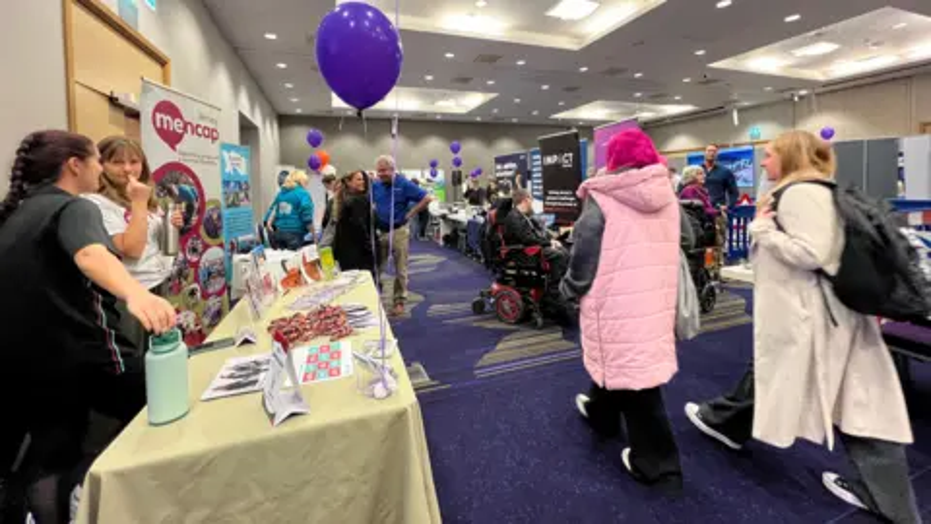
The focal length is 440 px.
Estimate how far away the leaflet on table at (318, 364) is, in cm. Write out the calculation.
Endpoints: (293, 366), (353, 355)
Actual size ≈ 19.0 cm
Size in the image = √((353 - 293)² + (366 - 355)²) = 61 px
Distance = focal length · actual size / size in the image = 440 · 19.0 / 61 = 137.0 cm
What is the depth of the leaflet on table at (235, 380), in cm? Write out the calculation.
Endpoints: (200, 399), (270, 354)
Actual size ≈ 24.2 cm
Size in the image = √((270 - 200)² + (399 - 354)²) = 83 px
Distance = focal length · actual size / size in the image = 440 · 24.2 / 83 = 128.3 cm
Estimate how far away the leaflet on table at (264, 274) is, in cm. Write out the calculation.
Endpoints: (260, 245), (263, 309)
Actual size ≈ 28.9 cm
Size in the image = √((263 - 260)² + (309 - 245)²) = 64 px
Distance = focal length · actual size / size in the image = 440 · 28.9 / 64 = 198.7 cm
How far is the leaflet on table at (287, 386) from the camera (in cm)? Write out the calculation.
Endpoints: (276, 336), (300, 415)
Actual size ≈ 20.5 cm
Size in the image = √((300 - 276)² + (415 - 336)²) = 83 px
Distance = focal length · actual size / size in the image = 440 · 20.5 / 83 = 108.7 cm
